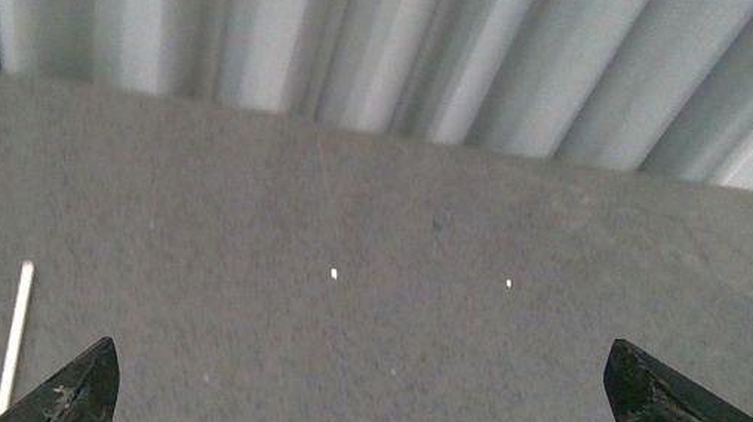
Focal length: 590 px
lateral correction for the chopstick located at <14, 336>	left
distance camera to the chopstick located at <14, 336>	368 millimeters
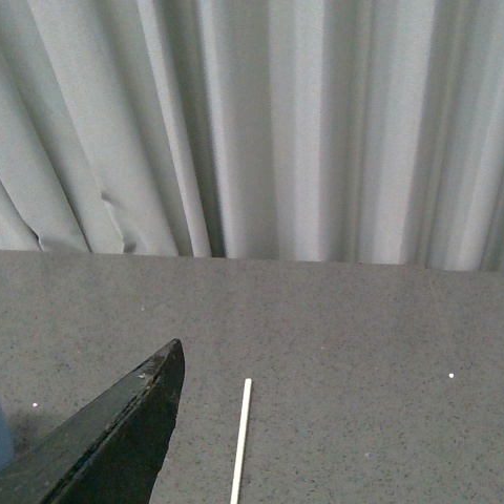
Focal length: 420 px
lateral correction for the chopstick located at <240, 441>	left
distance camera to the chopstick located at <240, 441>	395 millimeters
